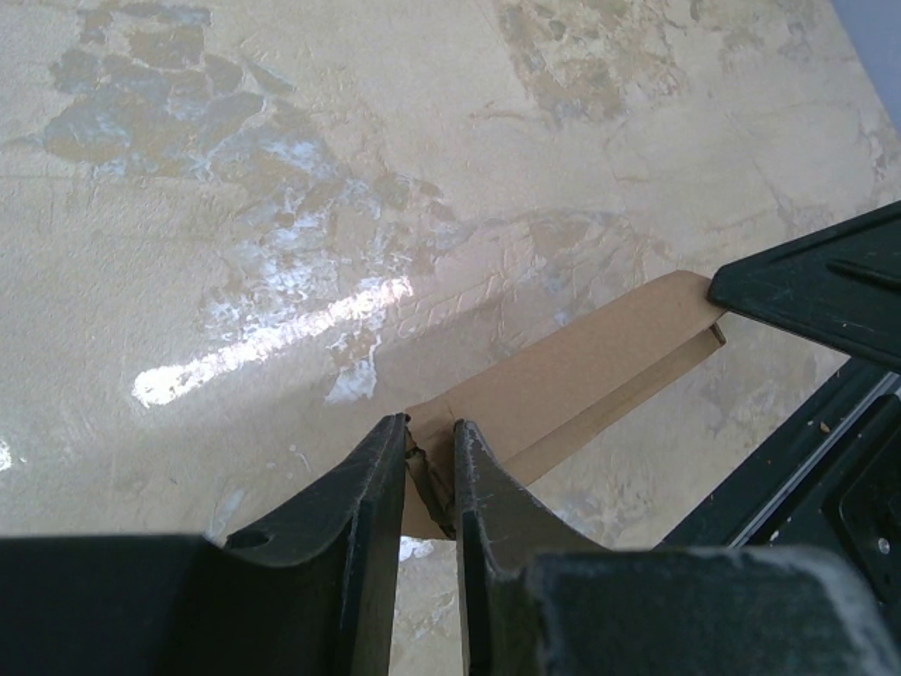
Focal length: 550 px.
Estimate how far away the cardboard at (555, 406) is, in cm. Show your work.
Physical span ≈ 3.5 cm
Edges: (521, 350), (580, 446)
Span in the image = √((580 - 521)² + (446 - 350)²) = 113 px
Depth = focal length · physical span / span in the image = 550 · 3.5 / 113 = 17.0 cm
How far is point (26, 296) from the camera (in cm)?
18.2
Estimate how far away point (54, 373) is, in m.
0.181
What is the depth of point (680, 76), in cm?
36.8
